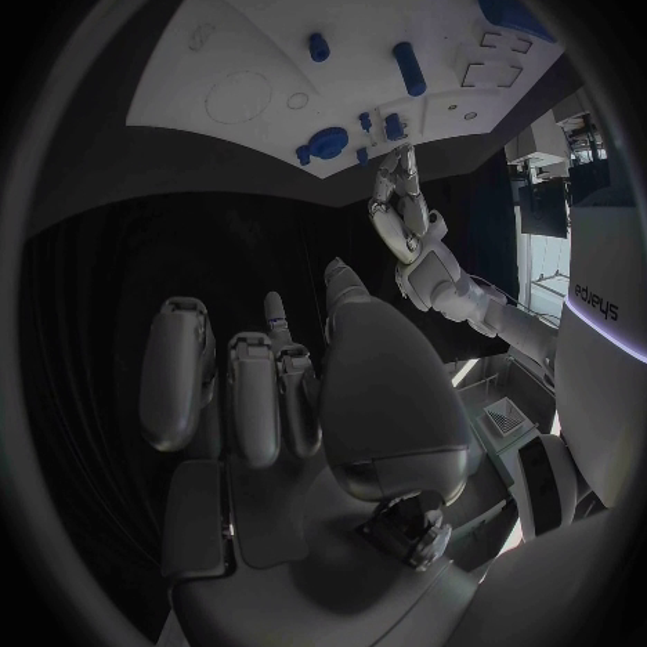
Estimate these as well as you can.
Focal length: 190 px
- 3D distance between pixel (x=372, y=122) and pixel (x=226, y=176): 9.3 in.
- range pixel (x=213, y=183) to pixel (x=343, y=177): 12.9 in.
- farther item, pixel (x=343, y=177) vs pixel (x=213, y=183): Pixel (x=343, y=177).
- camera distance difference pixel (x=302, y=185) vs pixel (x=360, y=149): 4.9 in.
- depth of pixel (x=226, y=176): 9.3 in.
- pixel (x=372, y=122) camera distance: 8.0 in.
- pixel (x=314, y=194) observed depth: 19.8 in.
